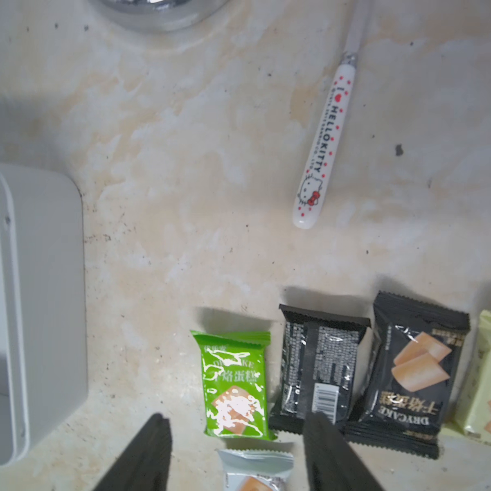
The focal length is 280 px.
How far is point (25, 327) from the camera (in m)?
0.161
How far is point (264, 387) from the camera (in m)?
0.179
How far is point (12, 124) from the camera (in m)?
0.203
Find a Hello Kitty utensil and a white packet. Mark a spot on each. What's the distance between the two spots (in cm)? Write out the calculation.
Hello Kitty utensil: pixel (316, 172), depth ≈ 15.3 cm
White packet: pixel (257, 469), depth ≈ 19.2 cm
Offset across the image ≈ 18.5 cm
Depth offset = 19.2 - 15.3 = 3.9 cm
Distance = sqrt(offset across the image^2 + depth offset^2) = sqrt(18.5^2 + 3.9^2) = 18.9 cm
